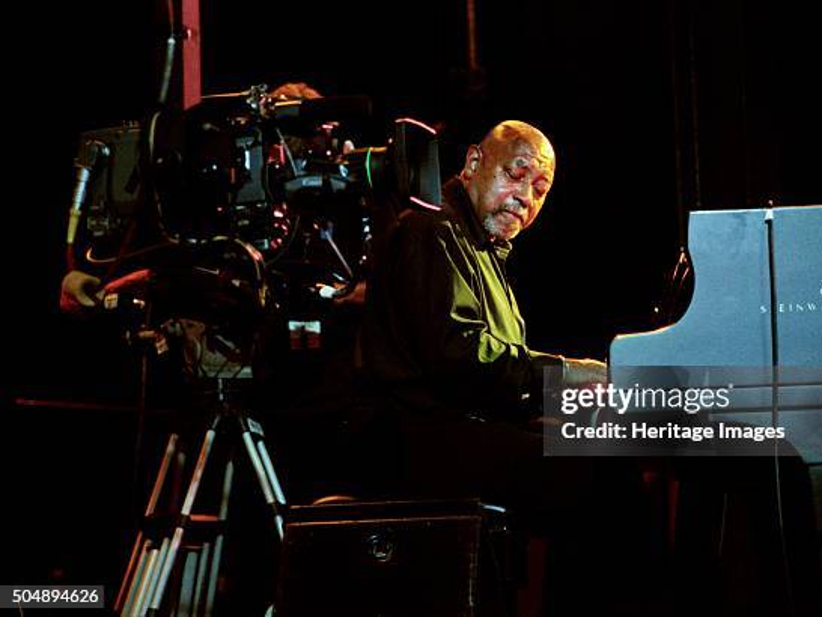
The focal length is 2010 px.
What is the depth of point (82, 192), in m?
5.762
